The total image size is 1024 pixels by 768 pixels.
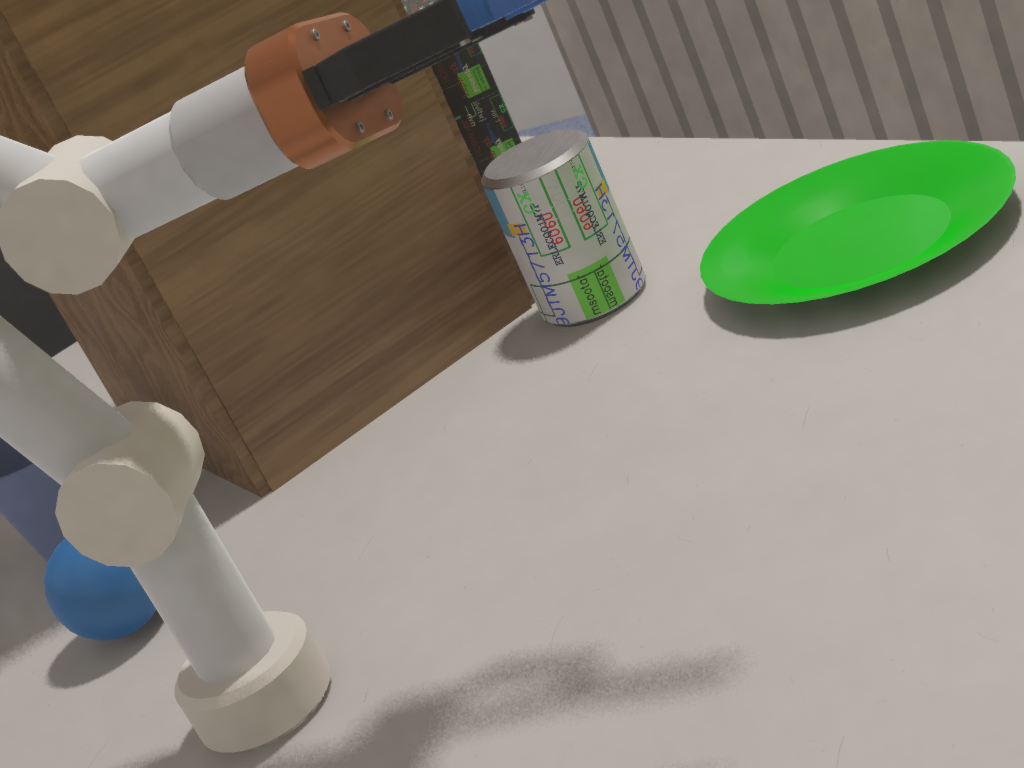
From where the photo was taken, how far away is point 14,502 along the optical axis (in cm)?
99.7

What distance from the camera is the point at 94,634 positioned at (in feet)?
2.922

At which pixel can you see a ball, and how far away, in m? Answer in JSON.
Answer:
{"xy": [94, 595], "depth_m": 0.876}

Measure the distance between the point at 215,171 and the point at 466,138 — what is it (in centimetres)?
55.9

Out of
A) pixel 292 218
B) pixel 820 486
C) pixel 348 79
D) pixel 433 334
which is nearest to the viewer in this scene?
pixel 348 79

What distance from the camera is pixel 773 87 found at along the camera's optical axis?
1.505 meters

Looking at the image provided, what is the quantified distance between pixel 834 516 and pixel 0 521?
667 millimetres

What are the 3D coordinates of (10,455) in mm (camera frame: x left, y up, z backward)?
(333, -47, -1056)

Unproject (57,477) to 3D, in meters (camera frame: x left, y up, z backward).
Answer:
(0.204, -0.042, -0.712)

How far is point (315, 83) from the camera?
61.8cm

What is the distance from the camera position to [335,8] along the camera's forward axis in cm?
97.8

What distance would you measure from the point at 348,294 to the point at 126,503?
0.335m

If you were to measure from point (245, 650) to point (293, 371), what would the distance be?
11.04 inches

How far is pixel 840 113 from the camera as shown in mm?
1456

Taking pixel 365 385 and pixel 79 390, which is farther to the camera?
pixel 365 385

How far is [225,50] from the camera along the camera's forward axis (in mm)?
943

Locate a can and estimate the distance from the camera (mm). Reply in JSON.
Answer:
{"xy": [564, 228], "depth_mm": 996}

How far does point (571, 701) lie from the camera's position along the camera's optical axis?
0.692m
